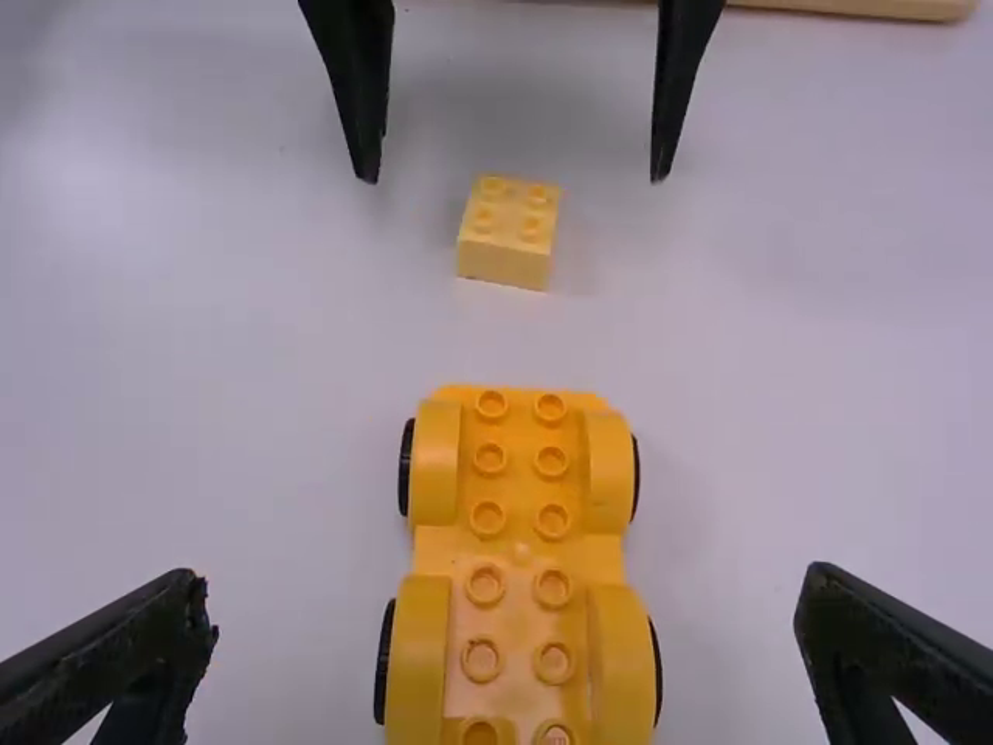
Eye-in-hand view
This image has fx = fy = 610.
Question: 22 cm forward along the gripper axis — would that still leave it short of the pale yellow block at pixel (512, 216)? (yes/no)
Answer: No

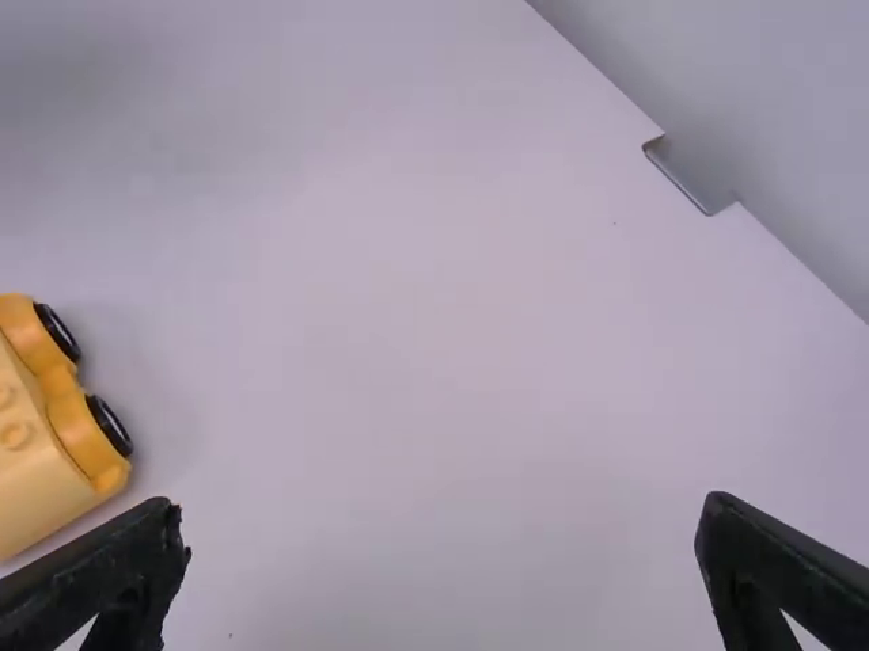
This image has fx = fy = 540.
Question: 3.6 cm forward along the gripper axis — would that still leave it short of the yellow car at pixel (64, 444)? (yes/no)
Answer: Yes

